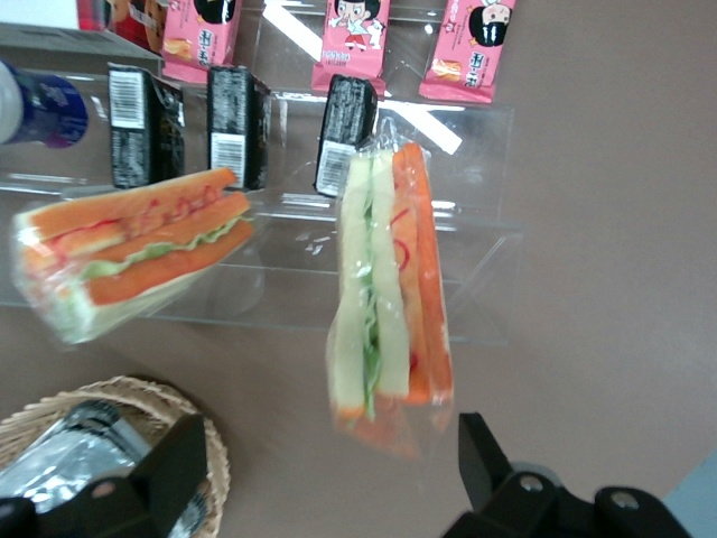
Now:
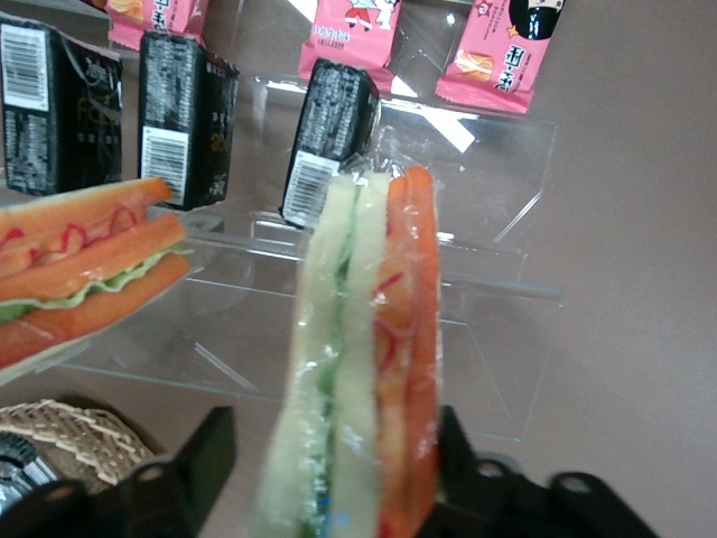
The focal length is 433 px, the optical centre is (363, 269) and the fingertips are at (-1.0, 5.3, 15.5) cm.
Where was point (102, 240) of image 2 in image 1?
[200, 208]
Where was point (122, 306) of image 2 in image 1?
[217, 253]
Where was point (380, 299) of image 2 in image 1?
[396, 226]
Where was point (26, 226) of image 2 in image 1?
[159, 198]
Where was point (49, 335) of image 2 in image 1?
[180, 267]
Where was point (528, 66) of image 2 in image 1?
[488, 67]
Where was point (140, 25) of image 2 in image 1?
[188, 62]
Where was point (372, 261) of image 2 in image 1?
[387, 204]
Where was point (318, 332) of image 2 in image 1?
[357, 250]
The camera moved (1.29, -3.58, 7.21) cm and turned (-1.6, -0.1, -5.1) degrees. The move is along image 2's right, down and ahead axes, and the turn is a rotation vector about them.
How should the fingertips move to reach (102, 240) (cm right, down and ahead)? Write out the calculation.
Same point in image 1: (200, 208)
Lens distortion: small
Without the rotation = (200, 208) rotated by (1.6, 0.1, 5.1) degrees = (207, 181)
Disparity in x = 207 - 102 = 105 px
Pixels from centre = 207 - 363 = -156 px
Depth = (focal length * move right - pixels from centre * move ahead) / disparity = (433 * 1.29 - (-156) * 7.21) / 105 = (558.57 - (-1124.76)) / 105 = 1683.33 / 105 = 16.0 cm
Right of the camera = (x - centre x) * depth / focal length = (102 - 363) * 16.0 / 433 = -9.6 cm
Down from the camera = (y - centre y) * depth / focal length = (240 - 269) * 16.0 / 433 = -1.1 cm
From the fingertips = (right, down, depth) - fingertips = (-9.6, -1.1, 16.0) - (-1.0, 5.3, 15.5) = (-8.6, -6.4, 0.5) cm
Between the fingers? no
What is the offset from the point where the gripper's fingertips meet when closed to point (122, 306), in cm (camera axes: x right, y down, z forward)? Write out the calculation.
Same point in image 1: (217, 253)
Lens distortion: small
Without the rotation = (217, 253) rotated by (1.6, 0.1, 5.1) degrees = (220, 228)
Disparity in x = 220 - 122 = 98 px
Pixels from centre = 220 - 363 = -143 px
Depth = (focal length * move right - pixels from centre * move ahead) / disparity = (433 * 1.29 - (-143) * 7.21) / 98 = (558.57 - (-1031.03)) / 98 = 1589.6 / 98 = 16.2 cm
Right of the camera = (x - centre x) * depth / focal length = (122 - 363) * 16.2 / 433 = -9.0 cm
Down from the camera = (y - centre y) * depth / focal length = (306 - 269) * 16.2 / 433 = 1.4 cm
From the fingertips = (right, down, depth) - fingertips = (-9.0, 1.4, 16.2) - (-1.0, 5.3, 15.5) = (-8.0, -3.9, 0.7) cm
Between the fingers? no
